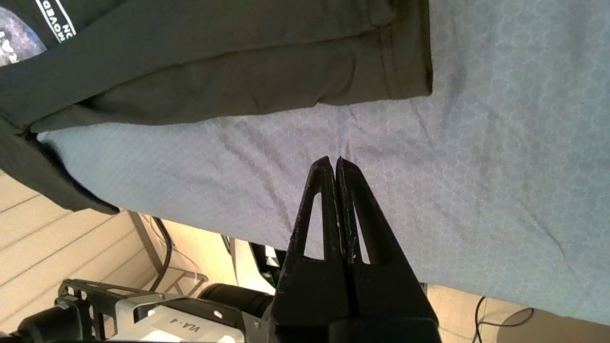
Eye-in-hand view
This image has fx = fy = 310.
<question>How far does the point at (x=197, y=200) sit from the folded hem at (x=400, y=53)?</question>
<answer>26.4 cm</answer>
<question>Compare the depth of the folded hem at (x=400, y=53) and the point at (x=86, y=27); which is closer to the camera?</question>
<answer>the folded hem at (x=400, y=53)</answer>
<question>So how far away from us is the point at (x=437, y=123) in this picture?</question>
<answer>18.7 cm</answer>
<question>In this picture, how far from the camera is the point at (x=122, y=20)?</question>
<answer>23.8 cm</answer>
